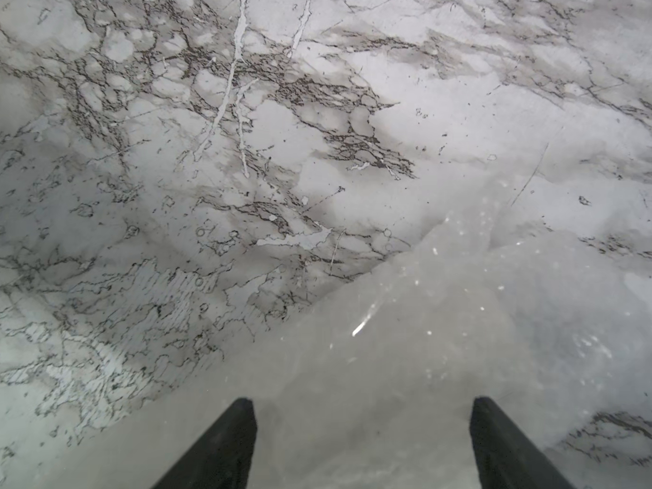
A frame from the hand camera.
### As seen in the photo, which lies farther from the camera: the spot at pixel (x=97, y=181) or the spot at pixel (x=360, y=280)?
The spot at pixel (x=97, y=181).

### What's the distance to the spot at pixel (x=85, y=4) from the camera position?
30.9cm.

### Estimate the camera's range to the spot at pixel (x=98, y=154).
25.7cm.

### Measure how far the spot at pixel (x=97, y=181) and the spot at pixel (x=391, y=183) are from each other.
21.0cm.

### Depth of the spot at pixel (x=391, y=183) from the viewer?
21.9cm.

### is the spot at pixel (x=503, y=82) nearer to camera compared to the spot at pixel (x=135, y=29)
Yes.

